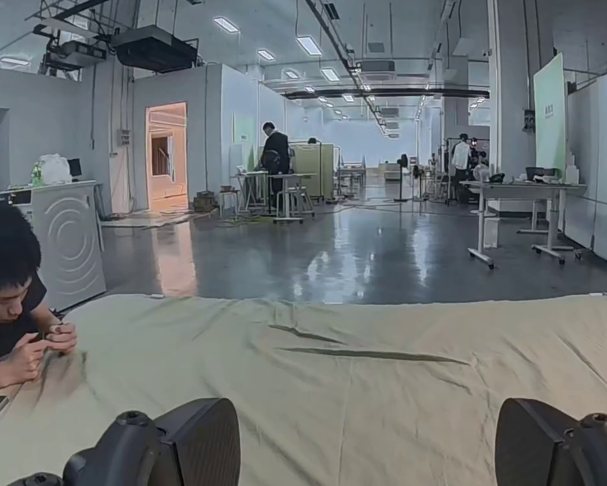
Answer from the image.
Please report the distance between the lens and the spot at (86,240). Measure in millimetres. Close to 2433 millimetres.
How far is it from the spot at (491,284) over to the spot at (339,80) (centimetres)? Approximately 616 centimetres.
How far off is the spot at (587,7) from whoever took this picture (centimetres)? 447 centimetres or so.
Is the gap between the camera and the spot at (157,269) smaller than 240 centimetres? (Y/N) N
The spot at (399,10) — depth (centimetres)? 648 centimetres, roughly.
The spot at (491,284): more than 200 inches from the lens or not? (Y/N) N
